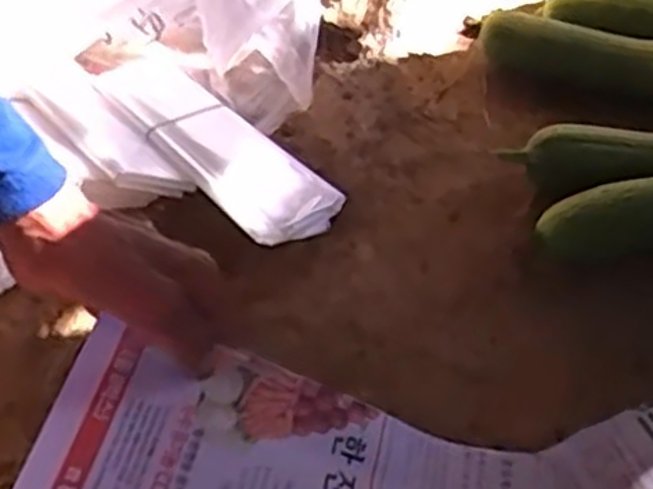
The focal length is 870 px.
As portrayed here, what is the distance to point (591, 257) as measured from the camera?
56.4 cm

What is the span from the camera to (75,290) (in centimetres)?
44.7

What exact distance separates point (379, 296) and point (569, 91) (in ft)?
0.826

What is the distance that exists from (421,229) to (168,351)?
0.217 m

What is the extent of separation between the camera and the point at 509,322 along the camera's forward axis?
56.4 cm

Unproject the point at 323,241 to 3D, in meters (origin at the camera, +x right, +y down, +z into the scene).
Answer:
(-0.002, -0.003, 0.632)

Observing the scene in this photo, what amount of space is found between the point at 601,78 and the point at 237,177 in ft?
0.998

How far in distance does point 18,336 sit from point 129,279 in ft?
0.672

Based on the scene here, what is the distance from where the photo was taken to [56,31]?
28.54 inches

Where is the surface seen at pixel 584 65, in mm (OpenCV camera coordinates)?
(211, -147, 693)

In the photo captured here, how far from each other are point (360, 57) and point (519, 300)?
284mm

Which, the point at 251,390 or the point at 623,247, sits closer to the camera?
the point at 251,390

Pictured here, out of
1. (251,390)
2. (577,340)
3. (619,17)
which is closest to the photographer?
(251,390)

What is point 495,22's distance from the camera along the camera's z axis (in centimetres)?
72.3

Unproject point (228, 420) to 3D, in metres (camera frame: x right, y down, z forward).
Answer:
(-0.051, 0.094, 0.480)

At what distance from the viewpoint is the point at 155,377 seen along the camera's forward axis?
48.1 cm

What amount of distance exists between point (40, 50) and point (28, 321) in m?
0.247

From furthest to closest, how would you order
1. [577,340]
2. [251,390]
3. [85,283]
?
[577,340] → [251,390] → [85,283]

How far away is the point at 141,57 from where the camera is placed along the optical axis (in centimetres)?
75.2

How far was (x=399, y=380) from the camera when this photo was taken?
0.557m

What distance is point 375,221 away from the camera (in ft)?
2.104

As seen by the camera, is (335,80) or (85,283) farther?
(335,80)

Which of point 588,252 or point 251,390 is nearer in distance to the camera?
point 251,390
